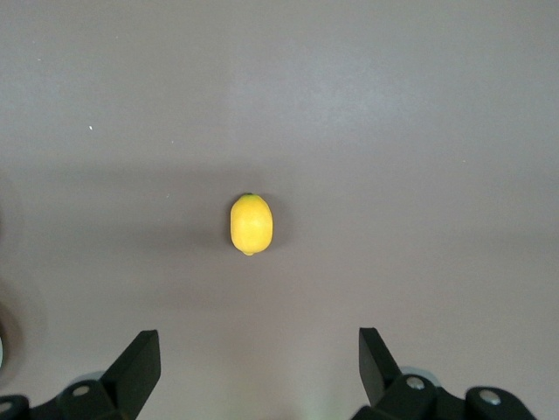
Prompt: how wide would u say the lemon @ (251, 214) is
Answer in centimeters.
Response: approx. 5.8 cm

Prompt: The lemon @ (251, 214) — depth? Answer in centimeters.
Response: approx. 46.9 cm

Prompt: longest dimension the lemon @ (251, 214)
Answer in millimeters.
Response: approx. 88 mm

